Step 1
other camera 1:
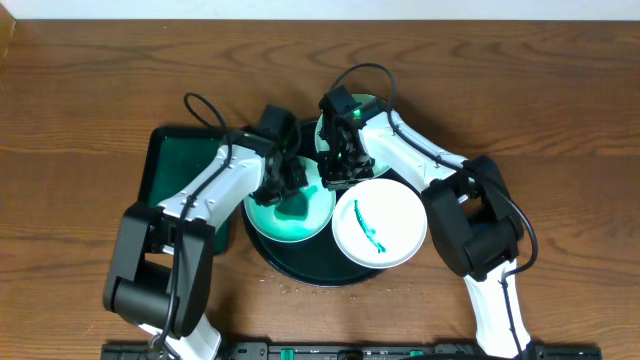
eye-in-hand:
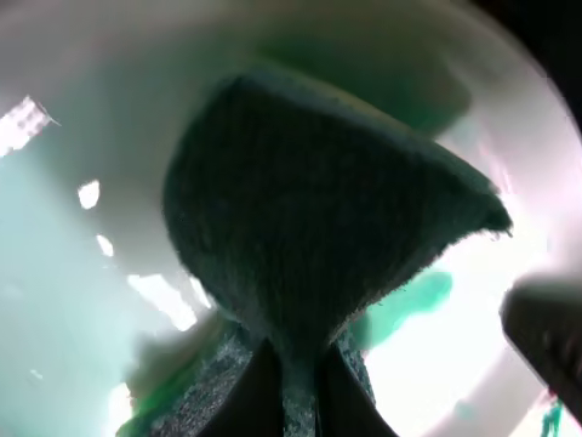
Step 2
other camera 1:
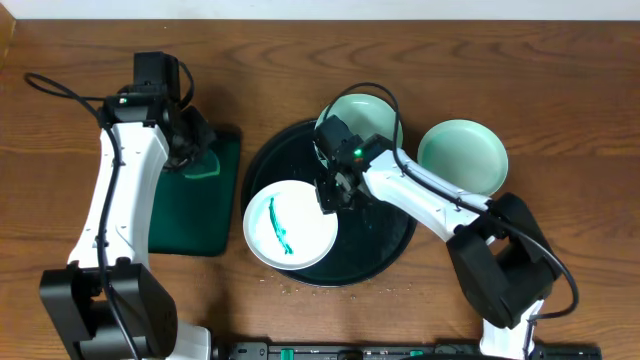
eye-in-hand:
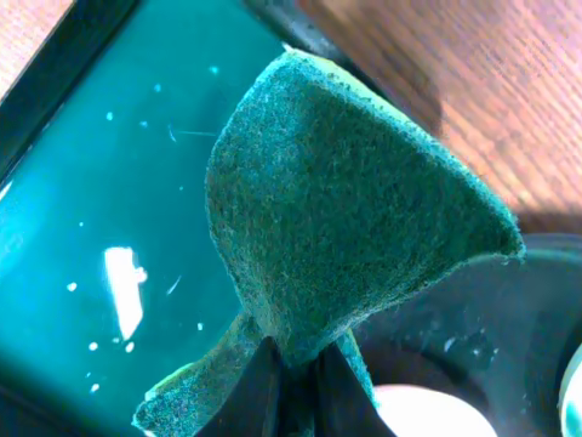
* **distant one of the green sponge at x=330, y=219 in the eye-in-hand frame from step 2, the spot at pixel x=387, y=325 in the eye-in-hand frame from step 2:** The spot at pixel x=387, y=325 in the eye-in-hand frame from step 2
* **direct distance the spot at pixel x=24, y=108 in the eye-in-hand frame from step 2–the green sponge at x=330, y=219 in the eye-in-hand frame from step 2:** 179 millimetres
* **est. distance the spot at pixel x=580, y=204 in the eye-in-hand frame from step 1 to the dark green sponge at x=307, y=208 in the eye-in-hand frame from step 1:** 94 millimetres
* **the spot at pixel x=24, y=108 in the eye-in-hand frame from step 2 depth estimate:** 187 millimetres
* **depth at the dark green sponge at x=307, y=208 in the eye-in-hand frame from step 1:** 86 millimetres
